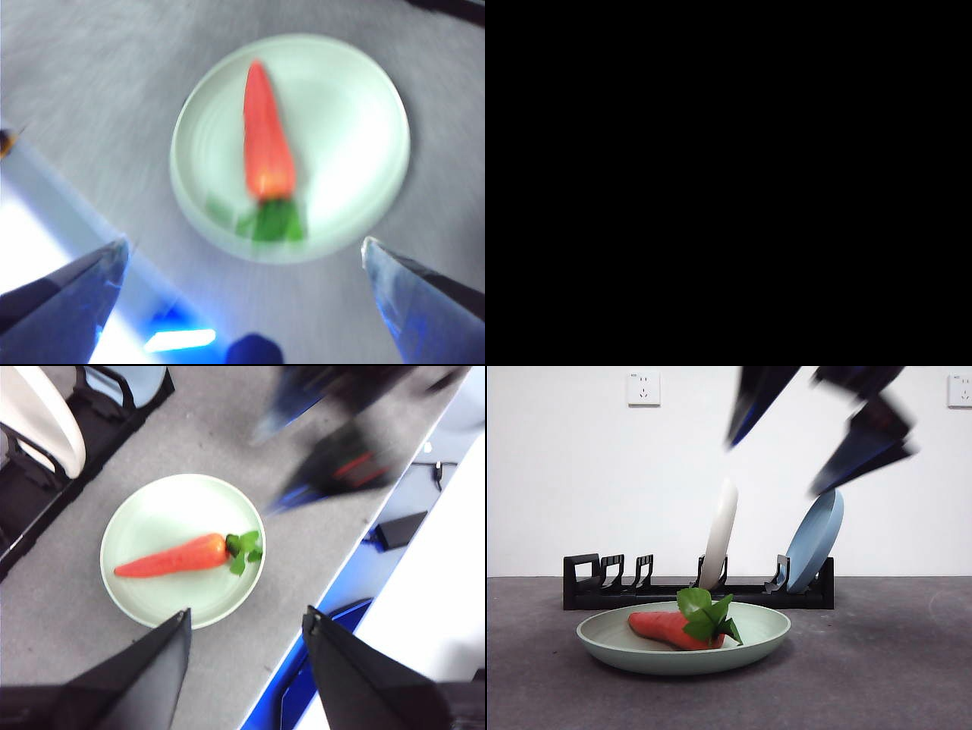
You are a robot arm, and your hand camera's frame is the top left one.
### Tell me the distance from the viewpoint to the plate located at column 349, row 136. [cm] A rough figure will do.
29 cm

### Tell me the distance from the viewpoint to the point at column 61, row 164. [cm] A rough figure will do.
38 cm

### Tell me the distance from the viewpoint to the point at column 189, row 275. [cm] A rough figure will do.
30 cm

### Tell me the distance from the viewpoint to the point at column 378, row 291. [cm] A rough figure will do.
10 cm

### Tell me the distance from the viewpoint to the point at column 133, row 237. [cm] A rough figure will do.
33 cm

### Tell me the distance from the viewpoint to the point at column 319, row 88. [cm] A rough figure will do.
32 cm

